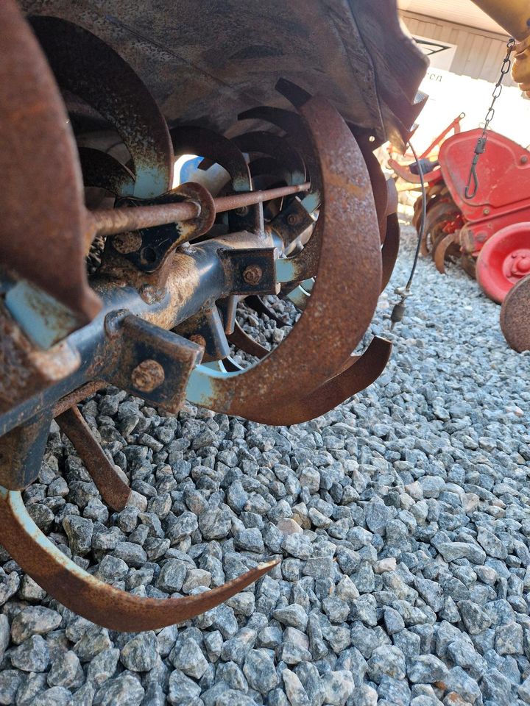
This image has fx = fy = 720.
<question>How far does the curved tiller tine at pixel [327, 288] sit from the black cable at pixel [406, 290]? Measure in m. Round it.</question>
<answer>0.60 m</answer>
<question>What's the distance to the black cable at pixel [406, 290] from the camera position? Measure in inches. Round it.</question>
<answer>50 in</answer>
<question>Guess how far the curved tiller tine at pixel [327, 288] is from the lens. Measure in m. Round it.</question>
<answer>0.70 m</answer>
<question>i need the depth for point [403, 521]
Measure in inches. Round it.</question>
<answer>38 in</answer>
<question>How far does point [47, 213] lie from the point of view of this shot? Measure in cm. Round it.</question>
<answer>47 cm</answer>
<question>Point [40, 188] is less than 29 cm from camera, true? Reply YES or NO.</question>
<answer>NO</answer>
